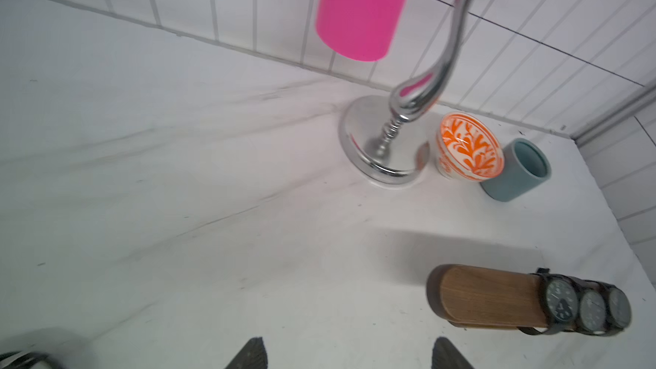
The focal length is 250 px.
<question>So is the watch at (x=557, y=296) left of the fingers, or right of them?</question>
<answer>right</answer>
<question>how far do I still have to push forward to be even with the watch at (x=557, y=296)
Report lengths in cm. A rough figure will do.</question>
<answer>13</answer>
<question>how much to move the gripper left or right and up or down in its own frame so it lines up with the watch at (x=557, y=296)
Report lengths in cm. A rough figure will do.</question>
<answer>right: 22, then down: 10</answer>
